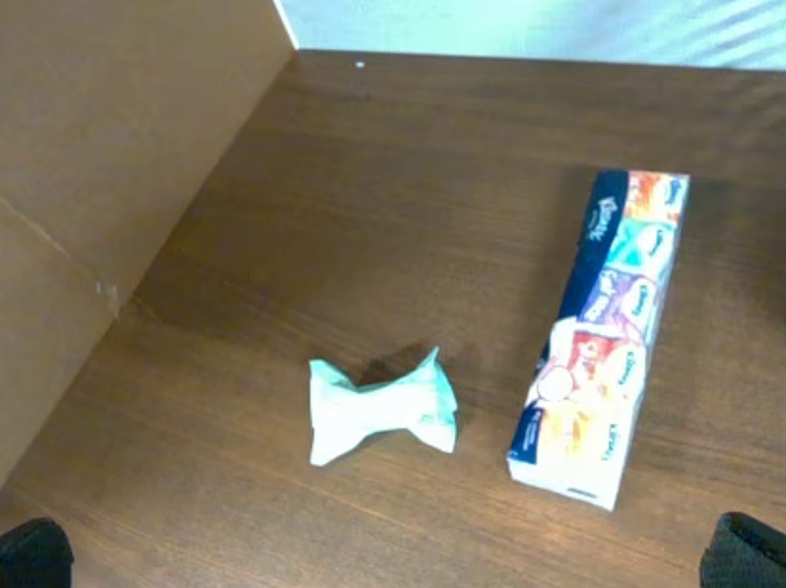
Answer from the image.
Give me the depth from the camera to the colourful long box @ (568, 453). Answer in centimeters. 40.5 centimeters
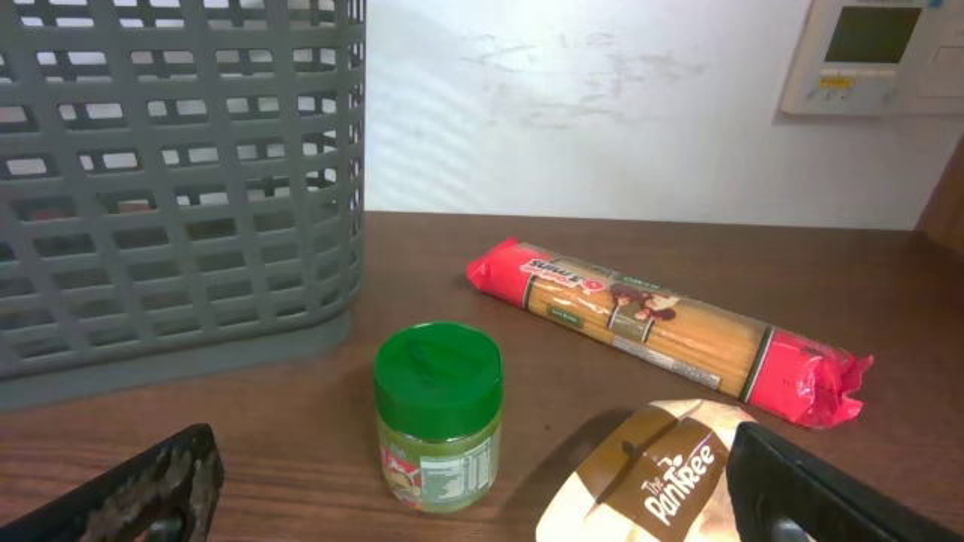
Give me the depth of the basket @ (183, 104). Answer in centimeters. 25.3 centimeters
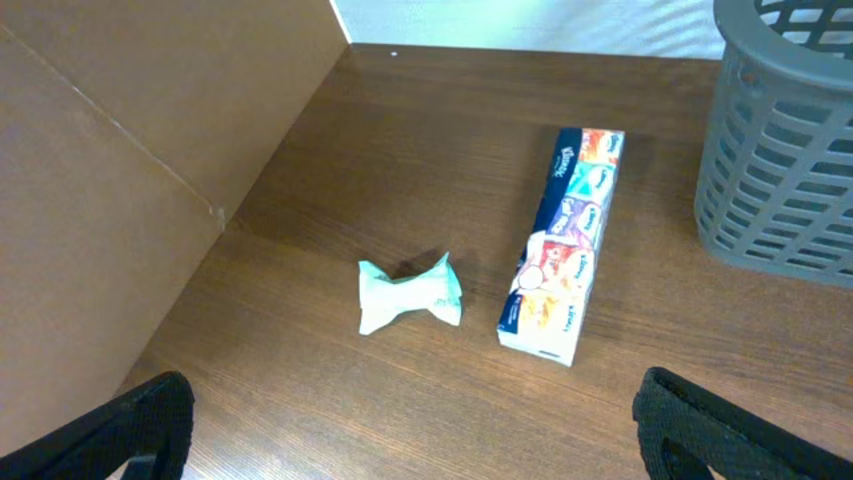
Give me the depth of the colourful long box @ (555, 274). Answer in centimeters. 42.4 centimeters
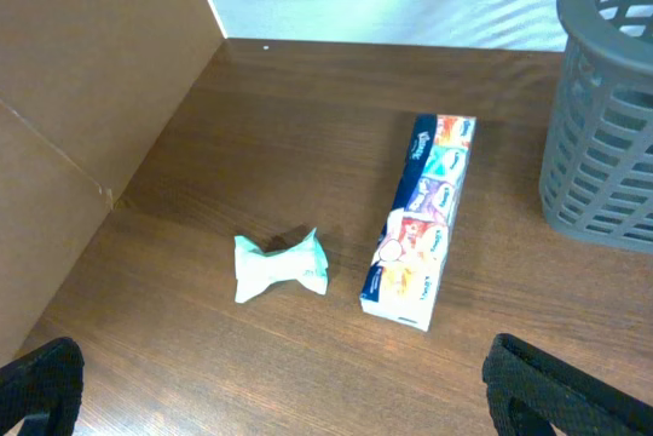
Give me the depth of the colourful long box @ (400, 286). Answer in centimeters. 40.7 centimeters
